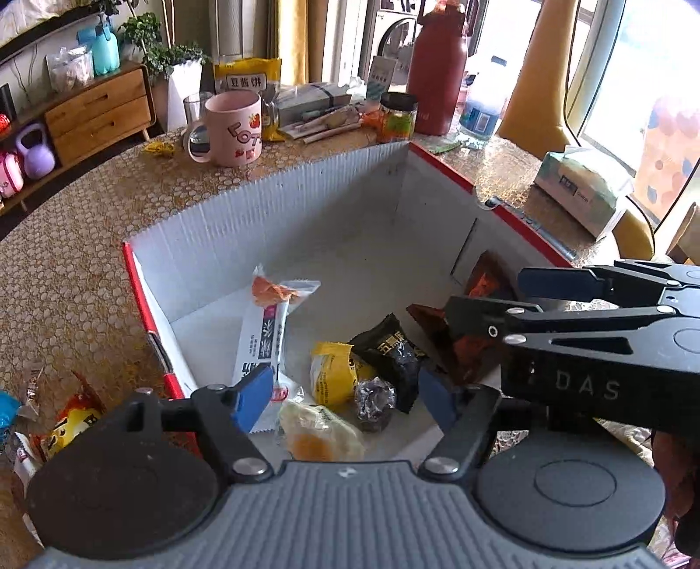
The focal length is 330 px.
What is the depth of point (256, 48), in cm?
127.6
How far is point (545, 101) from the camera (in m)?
0.687
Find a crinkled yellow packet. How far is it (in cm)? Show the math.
Position in the image: (334, 378)
Opposite edges: (334, 342), (334, 405)
Size in the image = 405 − 342 = 63 px
True size ≈ 4.5 cm
Depth = focal length × true size ÷ size in the image = 330 × 4.5 ÷ 63 = 23.6 cm
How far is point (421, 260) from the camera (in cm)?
34.9
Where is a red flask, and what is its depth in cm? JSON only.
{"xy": [438, 62], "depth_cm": 45.3}
